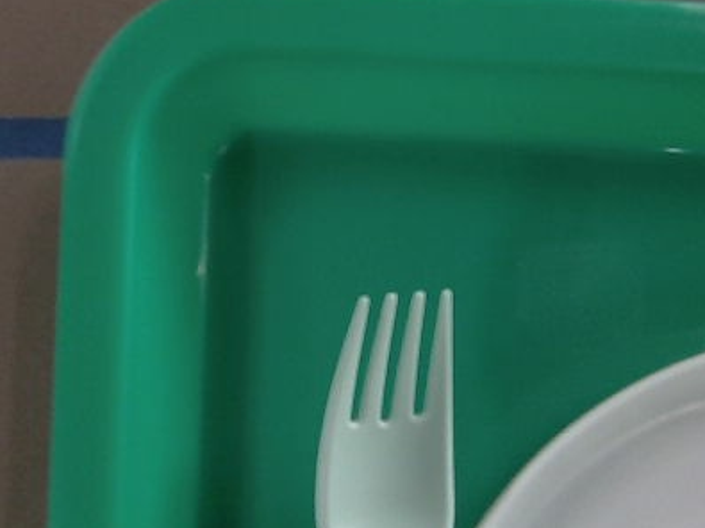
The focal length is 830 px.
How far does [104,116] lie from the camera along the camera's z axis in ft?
0.52

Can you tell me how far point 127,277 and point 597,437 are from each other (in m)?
0.10

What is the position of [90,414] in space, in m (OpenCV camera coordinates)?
(-0.049, 0.028, 0.154)

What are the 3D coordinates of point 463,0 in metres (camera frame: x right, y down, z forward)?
(0.021, -0.050, 0.159)

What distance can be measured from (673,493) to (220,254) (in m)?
0.11

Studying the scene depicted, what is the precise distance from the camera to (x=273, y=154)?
0.616ft

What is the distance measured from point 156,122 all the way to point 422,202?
62 millimetres

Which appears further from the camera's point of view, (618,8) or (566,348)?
(566,348)

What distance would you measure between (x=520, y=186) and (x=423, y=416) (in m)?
0.06

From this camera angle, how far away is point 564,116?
177 millimetres

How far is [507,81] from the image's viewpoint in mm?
165

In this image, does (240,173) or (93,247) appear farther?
(240,173)

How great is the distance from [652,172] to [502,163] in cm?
3.4

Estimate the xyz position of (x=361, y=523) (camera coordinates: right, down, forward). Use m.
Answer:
(0.002, 0.048, 0.153)

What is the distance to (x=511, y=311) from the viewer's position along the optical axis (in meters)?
0.19

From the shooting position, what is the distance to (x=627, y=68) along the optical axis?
0.525 ft

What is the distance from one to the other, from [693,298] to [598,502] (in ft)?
0.17

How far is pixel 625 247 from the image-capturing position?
0.19 m

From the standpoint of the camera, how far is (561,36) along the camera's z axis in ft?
0.52

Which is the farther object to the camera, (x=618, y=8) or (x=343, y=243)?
(x=343, y=243)

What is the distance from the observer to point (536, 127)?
0.18 m
